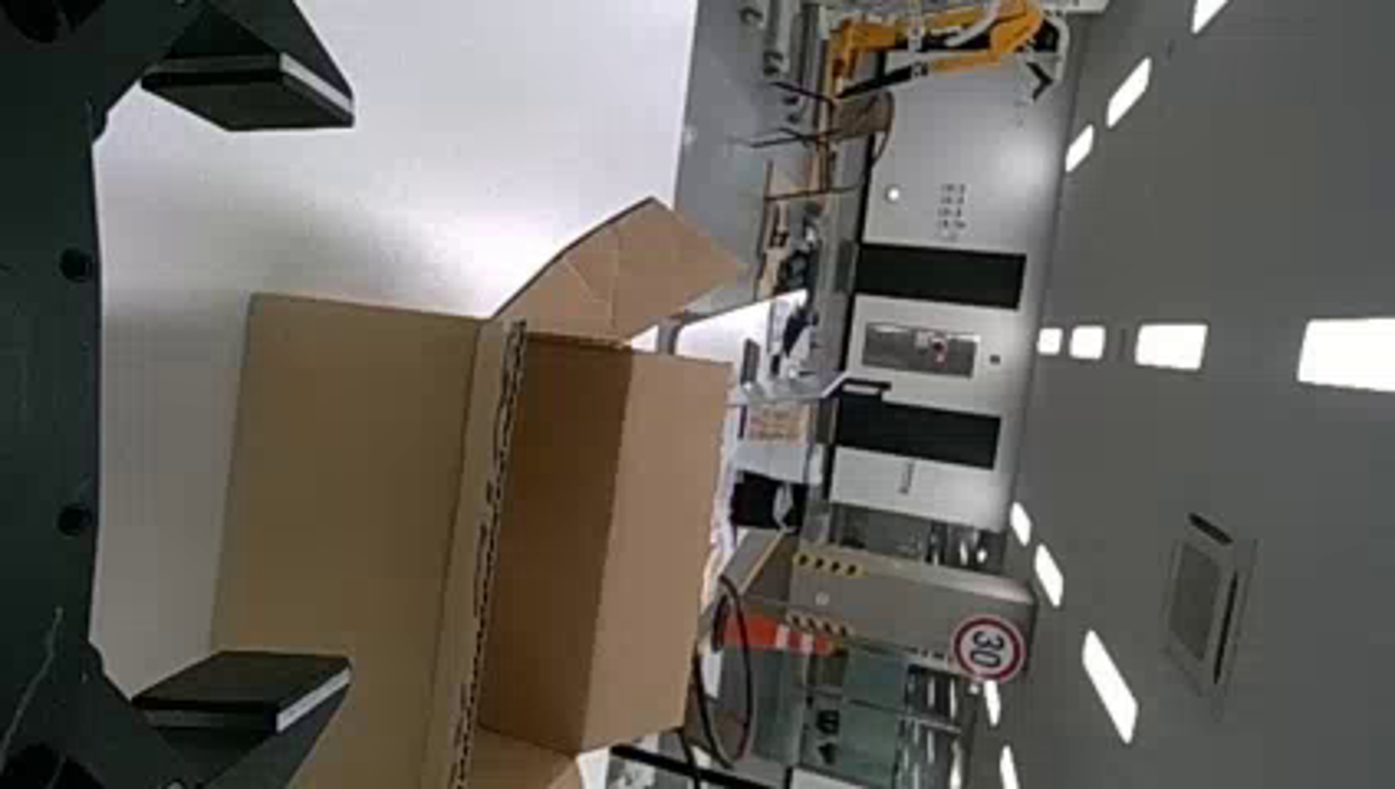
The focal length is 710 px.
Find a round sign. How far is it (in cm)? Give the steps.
Location: (991, 649)
Opposite edges: (955, 650), (1024, 650)
Size in pixels = 1024 - 955 = 69 px
Real size ≈ 43.3 cm
Depth = focal length * real size / size in pixels = 710 * 43.3 / 69 = 445.6 cm
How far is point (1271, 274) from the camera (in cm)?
362.9
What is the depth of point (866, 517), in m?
10.528
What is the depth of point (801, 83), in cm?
487.2
